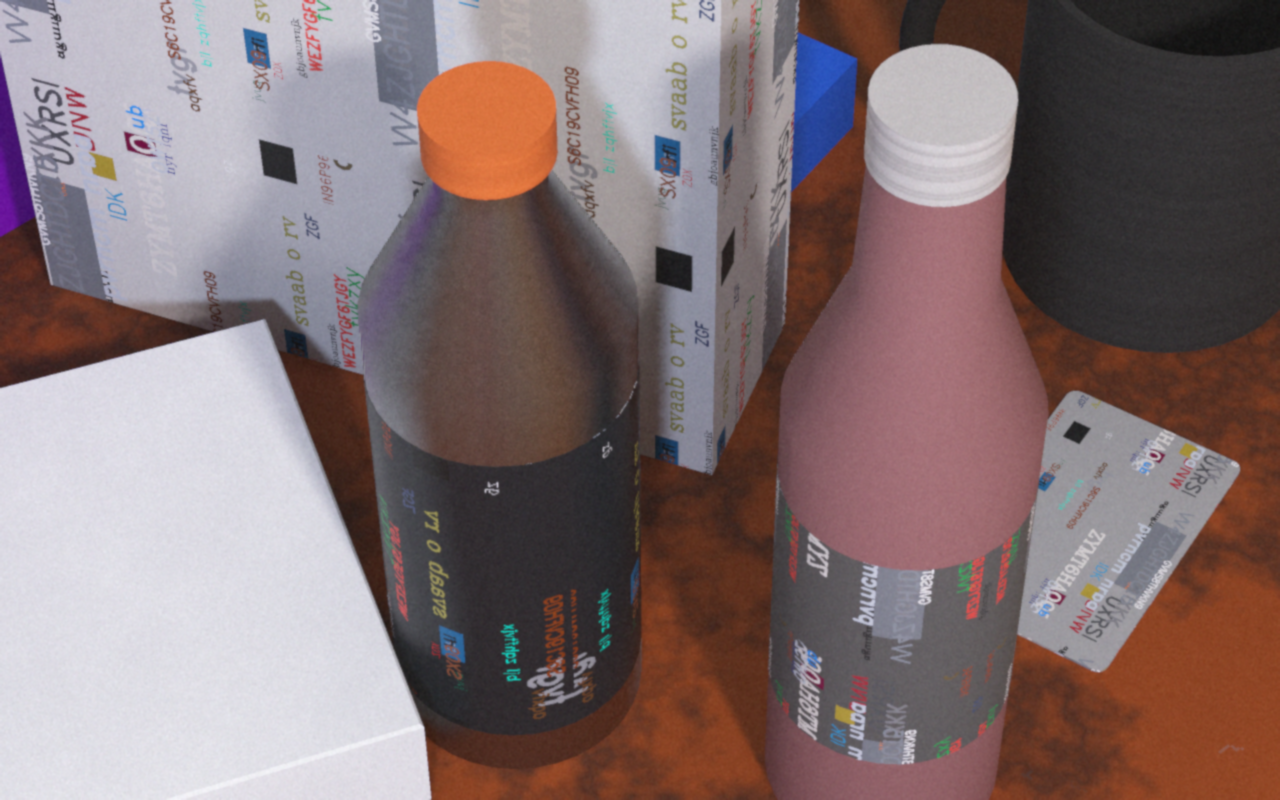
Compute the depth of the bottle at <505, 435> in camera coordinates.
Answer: 681 mm
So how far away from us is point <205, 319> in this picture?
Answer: 878 mm
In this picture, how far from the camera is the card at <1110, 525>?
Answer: 830 mm
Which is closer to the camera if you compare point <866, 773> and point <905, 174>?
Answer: point <905, 174>
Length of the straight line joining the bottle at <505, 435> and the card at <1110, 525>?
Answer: 220 mm
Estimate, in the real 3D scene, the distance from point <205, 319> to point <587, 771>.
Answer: 192 mm
